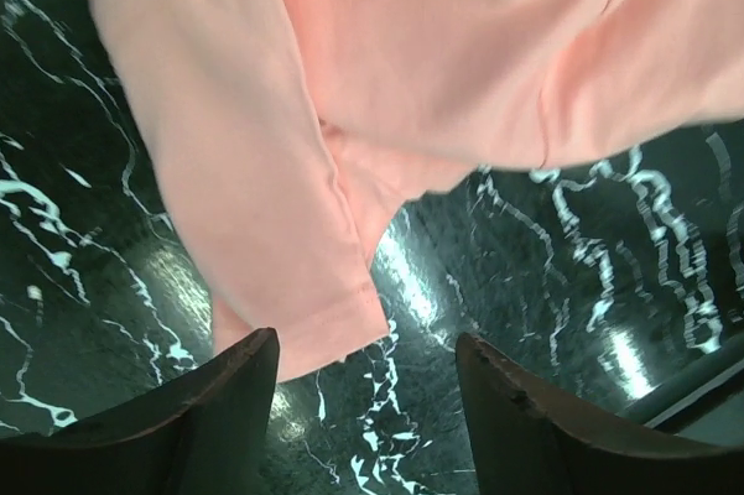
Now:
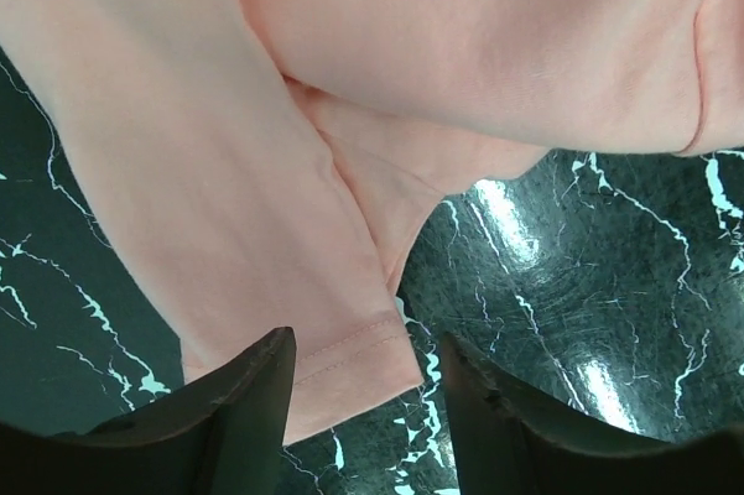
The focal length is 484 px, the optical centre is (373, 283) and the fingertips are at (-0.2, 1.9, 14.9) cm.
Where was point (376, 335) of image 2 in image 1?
[359, 298]
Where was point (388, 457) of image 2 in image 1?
[358, 407]
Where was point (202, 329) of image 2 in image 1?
[239, 294]
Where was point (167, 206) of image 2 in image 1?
[223, 205]
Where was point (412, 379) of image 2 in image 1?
[383, 330]
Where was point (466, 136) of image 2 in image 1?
[420, 161]
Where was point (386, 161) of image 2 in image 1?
[373, 176]
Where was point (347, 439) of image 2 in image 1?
[328, 394]
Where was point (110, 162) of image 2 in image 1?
[188, 174]
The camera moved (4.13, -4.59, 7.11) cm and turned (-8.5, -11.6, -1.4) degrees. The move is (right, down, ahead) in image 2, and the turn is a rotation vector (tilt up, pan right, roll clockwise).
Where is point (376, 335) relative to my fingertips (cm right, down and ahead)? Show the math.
Match in image 1: (359, 298)
Lens distortion: small
Without the rotation = (359, 298) rotated by (8.5, 11.6, 1.4) degrees = (459, 226)
Shift in y = 226 - 335 = -109 px
Pixels from centre = 226 - 283 = -57 px
Depth = (focal length * move down - pixels from centre * move ahead) / shift = (484 * (-4.59) - (-57) * 7.11) / (-109) = (-2221.56 - (-405.27)) / (-109) = -1816.29 / (-109) = 16.7 cm
Right of the camera = (x - centre x) * depth / focal length = (376 - 373) * 16.7 / 484 = 0.1 cm
Down from the camera = (y - centre y) * depth / focal length = (335 - 283) * 16.7 / 484 = 1.8 cm
From the fingertips = (right, down, depth) - fingertips = (0.1, 1.8, 16.7) - (-0.2, 1.9, 14.9) = (0.3, -0.1, 1.8) cm
Between the fingers? maybe
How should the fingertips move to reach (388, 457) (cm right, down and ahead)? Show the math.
Match in image 1: (358, 407)
Lens distortion: small
Without the rotation = (358, 407) rotated by (8.5, 11.6, 1.4) degrees = (454, 334)
Shift in y = 334 - 457 = -123 px
Pixels from centre = 334 - 283 = 51 px
Depth = (focal length * move down - pixels from centre * move ahead) / shift = (484 * (-4.59) - 51 * 7.11) / (-123) = (-2221.56 - 362.61) / (-123) = -2584.17 / (-123) = 21.0 cm
Right of the camera = (x - centre x) * depth / focal length = (388 - 373) * 21.0 / 484 = 0.7 cm
Down from the camera = (y - centre y) * depth / focal length = (457 - 283) * 21.0 / 484 = 7.5 cm
From the fingertips = (right, down, depth) - fingertips = (0.7, 7.5, 21.0) - (-0.2, 1.9, 14.9) = (0.9, 5.6, 6.1) cm
Between the fingers? no
